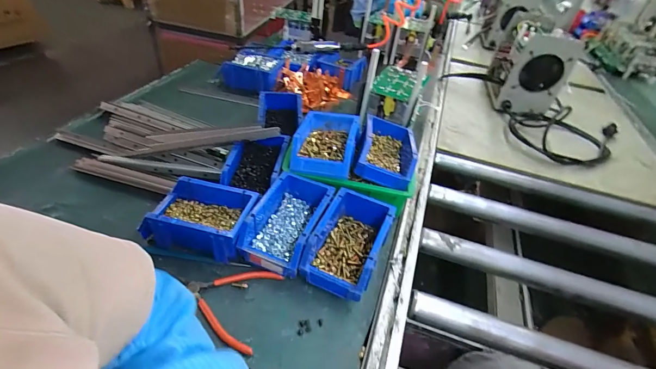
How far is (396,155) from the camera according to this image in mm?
653

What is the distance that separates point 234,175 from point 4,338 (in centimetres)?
44.8

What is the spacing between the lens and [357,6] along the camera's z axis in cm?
158.2

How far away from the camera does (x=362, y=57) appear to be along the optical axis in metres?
1.067

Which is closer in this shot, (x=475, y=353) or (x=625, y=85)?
(x=475, y=353)

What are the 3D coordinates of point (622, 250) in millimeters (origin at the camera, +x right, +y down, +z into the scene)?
(623, 139, 680)

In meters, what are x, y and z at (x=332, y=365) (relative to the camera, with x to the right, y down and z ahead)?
(0.005, 0.231, 0.410)

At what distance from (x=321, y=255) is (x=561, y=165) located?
28.78 inches

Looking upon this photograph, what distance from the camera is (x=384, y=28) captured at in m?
1.163

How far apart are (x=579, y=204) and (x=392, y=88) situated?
1.876 ft

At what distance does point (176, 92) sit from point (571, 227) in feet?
3.453

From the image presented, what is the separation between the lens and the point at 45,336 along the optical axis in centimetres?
17.1

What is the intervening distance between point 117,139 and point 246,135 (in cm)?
29.7

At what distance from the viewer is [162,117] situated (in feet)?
2.477

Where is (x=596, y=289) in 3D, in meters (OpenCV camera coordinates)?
(0.491, 0.192, 0.587)

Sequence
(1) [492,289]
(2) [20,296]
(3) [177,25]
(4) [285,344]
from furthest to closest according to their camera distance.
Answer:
(3) [177,25] > (1) [492,289] > (4) [285,344] > (2) [20,296]

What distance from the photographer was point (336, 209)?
1.802 ft

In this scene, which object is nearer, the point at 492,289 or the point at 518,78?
the point at 492,289

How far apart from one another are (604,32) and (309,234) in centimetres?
191.0

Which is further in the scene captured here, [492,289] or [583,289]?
[492,289]

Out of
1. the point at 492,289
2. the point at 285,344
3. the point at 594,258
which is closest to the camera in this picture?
the point at 285,344

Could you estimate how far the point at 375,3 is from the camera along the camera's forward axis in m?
1.530

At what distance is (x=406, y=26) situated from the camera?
117.3cm
